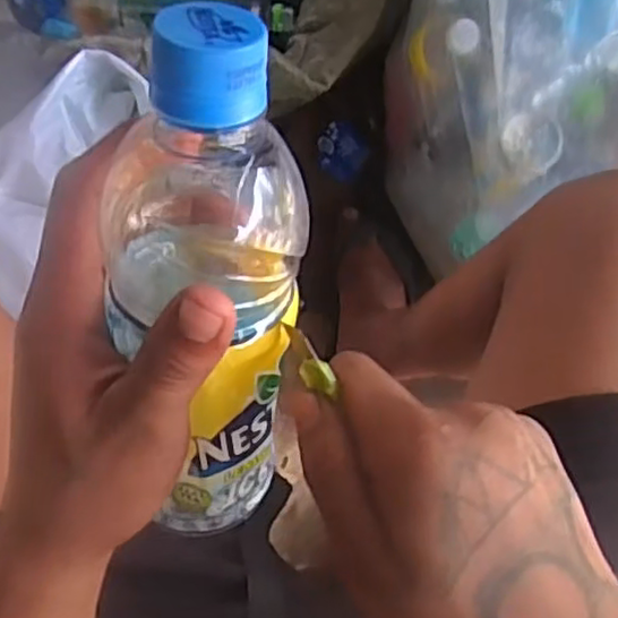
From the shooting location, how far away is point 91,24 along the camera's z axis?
2.878 ft

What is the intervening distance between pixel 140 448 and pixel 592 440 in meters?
0.321

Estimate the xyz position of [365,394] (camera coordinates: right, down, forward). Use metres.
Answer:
(0.018, 0.027, 0.239)

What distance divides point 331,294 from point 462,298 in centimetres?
32.7

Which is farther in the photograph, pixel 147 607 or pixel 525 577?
pixel 147 607

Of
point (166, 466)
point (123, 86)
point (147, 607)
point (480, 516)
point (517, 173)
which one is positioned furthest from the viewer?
point (123, 86)

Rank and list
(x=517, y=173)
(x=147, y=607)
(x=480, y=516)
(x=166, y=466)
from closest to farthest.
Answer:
1. (x=480, y=516)
2. (x=166, y=466)
3. (x=147, y=607)
4. (x=517, y=173)

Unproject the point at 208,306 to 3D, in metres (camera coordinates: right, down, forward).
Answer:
(-0.027, -0.001, 0.204)

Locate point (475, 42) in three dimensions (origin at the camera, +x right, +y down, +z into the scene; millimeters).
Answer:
(158, -253, 725)

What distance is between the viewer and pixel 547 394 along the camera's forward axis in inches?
18.30

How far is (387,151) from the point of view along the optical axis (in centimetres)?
94.6

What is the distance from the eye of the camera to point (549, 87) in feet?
2.296

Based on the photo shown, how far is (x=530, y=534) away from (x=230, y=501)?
127 millimetres

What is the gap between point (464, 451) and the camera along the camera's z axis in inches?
8.75

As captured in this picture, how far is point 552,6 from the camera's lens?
0.674m

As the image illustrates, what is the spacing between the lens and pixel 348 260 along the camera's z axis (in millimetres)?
964

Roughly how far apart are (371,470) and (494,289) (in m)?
0.391

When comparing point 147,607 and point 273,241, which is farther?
point 147,607

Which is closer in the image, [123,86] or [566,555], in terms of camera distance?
[566,555]

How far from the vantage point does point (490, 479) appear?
0.731 feet

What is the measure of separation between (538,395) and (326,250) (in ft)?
1.764

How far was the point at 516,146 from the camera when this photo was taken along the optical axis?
0.690m

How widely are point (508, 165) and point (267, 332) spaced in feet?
1.658
